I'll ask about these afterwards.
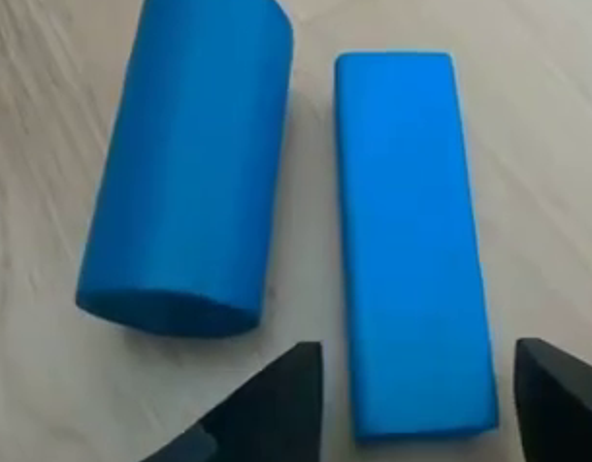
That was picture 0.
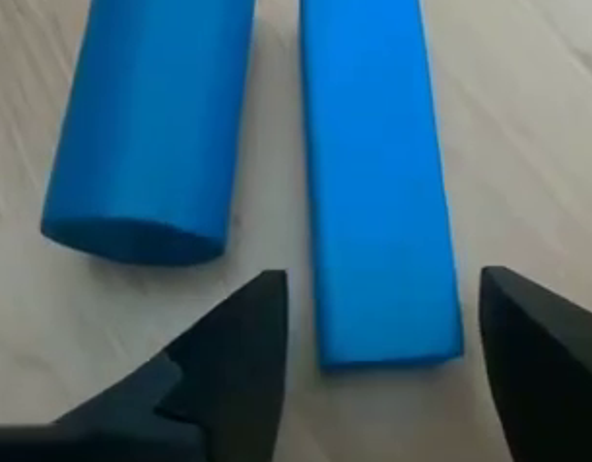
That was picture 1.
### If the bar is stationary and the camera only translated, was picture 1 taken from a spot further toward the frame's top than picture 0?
no

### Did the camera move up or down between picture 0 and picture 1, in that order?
down

